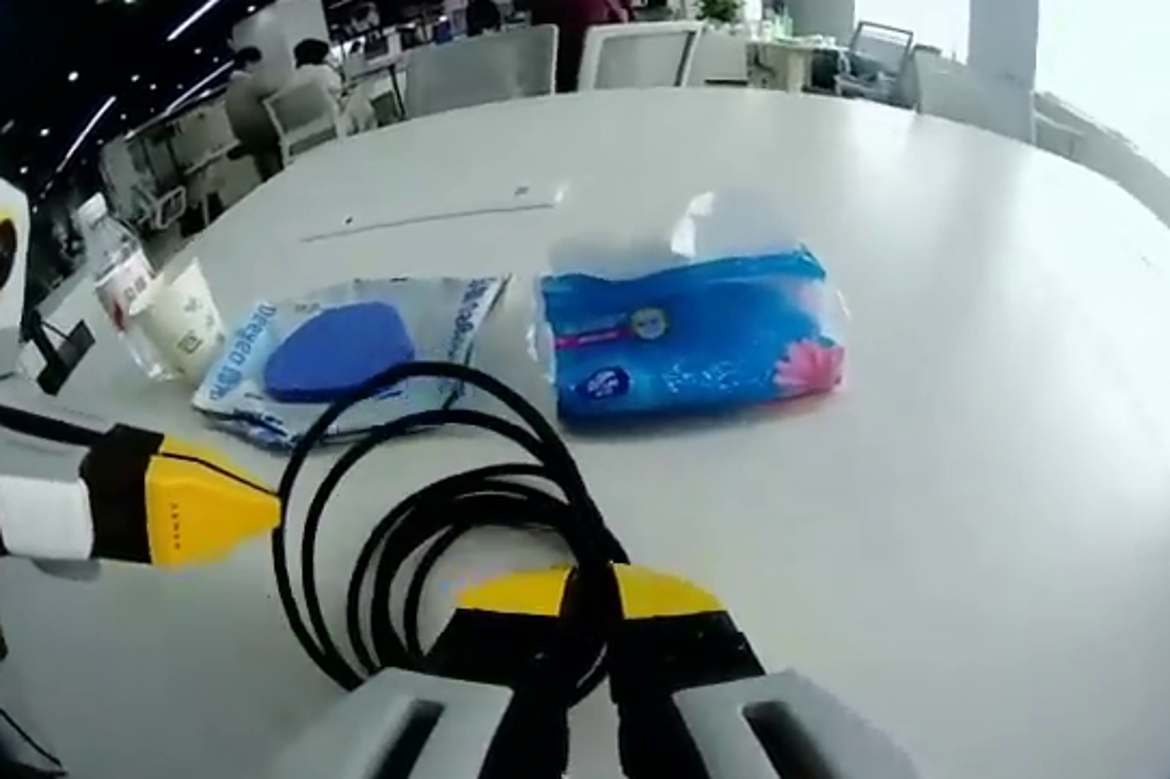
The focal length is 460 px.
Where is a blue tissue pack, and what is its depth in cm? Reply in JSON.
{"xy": [685, 335], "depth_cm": 19.7}
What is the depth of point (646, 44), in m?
0.866
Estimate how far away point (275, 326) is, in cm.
28.0
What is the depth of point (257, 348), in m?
0.266
